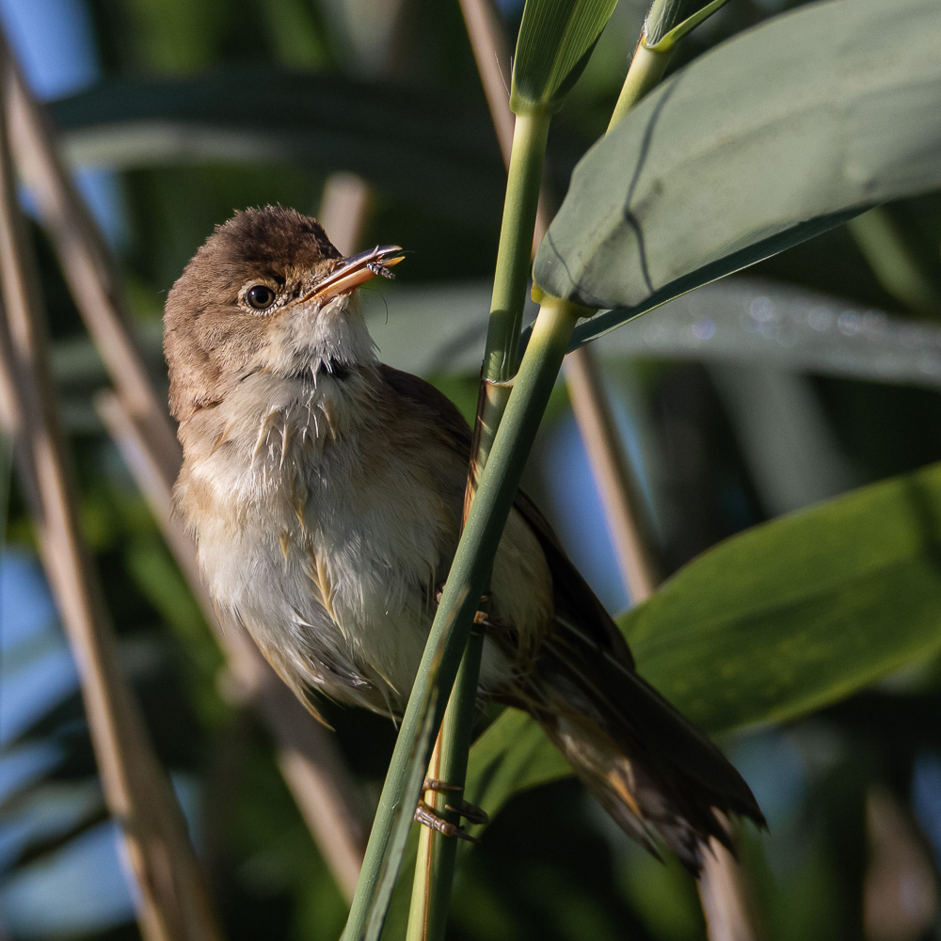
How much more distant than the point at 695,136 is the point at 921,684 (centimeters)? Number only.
14.5
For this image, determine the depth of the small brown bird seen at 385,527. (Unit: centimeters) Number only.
21.5
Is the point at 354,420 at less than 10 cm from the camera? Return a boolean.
false
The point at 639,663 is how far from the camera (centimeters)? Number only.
22.2
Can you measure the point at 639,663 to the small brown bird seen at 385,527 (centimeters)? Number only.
3.9
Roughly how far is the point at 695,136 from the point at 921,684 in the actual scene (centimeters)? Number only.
17.1
